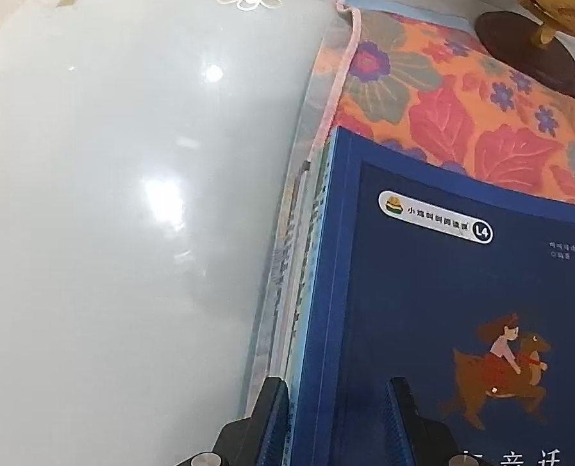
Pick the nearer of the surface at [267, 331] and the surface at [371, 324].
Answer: The surface at [371, 324]
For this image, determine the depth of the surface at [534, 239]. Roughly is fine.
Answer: About 0.16 meters
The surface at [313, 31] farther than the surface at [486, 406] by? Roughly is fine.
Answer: About 0.18 meters
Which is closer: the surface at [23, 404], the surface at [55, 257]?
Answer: The surface at [23, 404]
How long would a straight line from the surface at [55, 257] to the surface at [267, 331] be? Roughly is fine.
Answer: About 0.14 meters
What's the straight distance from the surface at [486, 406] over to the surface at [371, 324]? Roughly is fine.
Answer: About 0.06 meters
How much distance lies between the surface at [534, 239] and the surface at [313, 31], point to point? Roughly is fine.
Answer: About 0.25 meters
